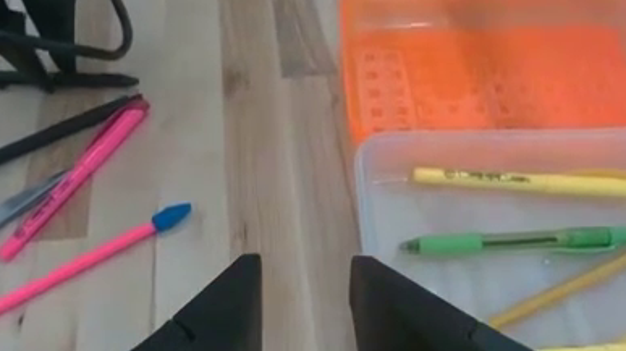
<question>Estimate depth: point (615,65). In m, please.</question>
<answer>Maybe 0.39 metres.</answer>
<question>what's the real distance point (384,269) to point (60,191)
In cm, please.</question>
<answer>approx 28 centimetres</answer>
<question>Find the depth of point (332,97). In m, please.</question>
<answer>I'd estimate 0.37 metres.</answer>
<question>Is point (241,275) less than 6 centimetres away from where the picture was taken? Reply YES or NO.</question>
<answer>NO</answer>
